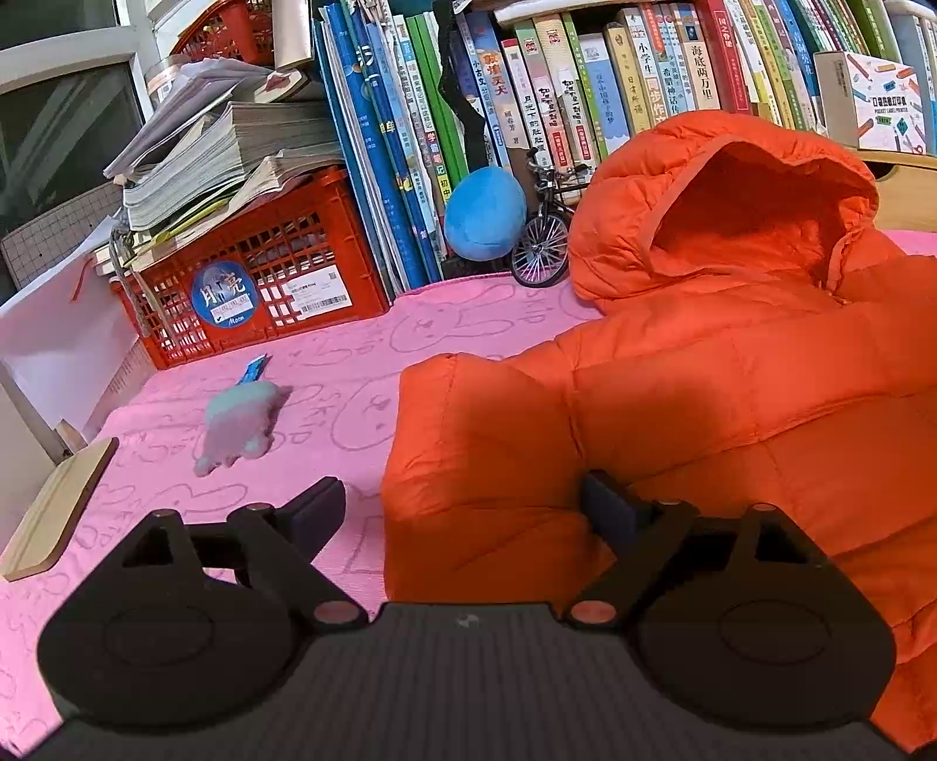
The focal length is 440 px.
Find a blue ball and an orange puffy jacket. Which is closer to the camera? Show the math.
Blue ball: pixel (486, 209), depth ≈ 31.2 cm
Orange puffy jacket: pixel (759, 357), depth ≈ 12.9 cm
Compare the depths: 12.9 < 31.2
Closer to the camera: orange puffy jacket
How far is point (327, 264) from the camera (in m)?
0.37
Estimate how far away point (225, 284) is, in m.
0.40
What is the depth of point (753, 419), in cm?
12.1
